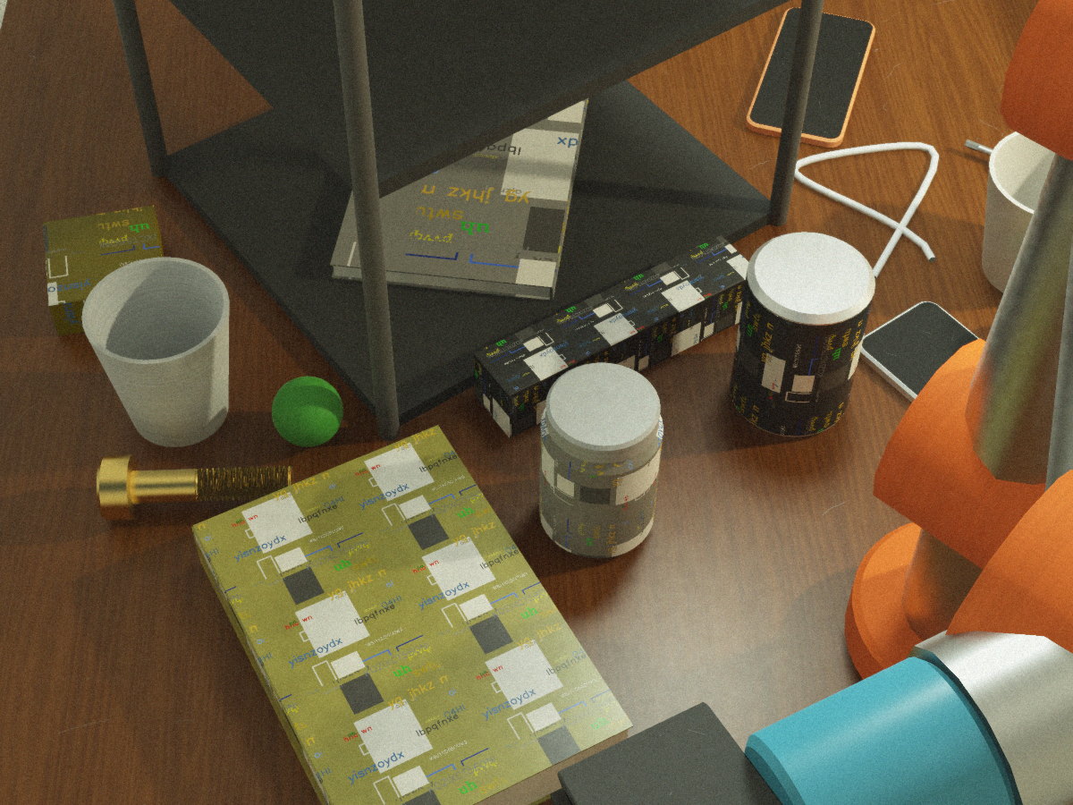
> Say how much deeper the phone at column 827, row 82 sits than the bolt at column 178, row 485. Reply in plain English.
Along the optical axis, the phone at column 827, row 82 is offset behind the bolt at column 178, row 485 by 26.5 cm.
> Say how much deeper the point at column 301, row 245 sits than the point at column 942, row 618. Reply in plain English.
Along the optical axis, the point at column 301, row 245 is offset behind the point at column 942, row 618 by 24.8 cm.
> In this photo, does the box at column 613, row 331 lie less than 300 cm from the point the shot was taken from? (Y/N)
Y.
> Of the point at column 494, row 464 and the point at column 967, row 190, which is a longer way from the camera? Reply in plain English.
Of the two, the point at column 494, row 464 and the point at column 967, row 190, the farther is the point at column 967, row 190.
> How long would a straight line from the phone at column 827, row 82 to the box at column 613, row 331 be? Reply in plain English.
The distance from the phone at column 827, row 82 to the box at column 613, row 331 is 32.7 cm.
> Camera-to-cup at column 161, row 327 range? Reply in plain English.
The camera depth at the cup at column 161, row 327 is 102.3 cm.
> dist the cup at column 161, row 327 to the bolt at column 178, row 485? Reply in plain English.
The real-world distance between the cup at column 161, row 327 and the bolt at column 178, row 485 is approximately 11.3 cm.
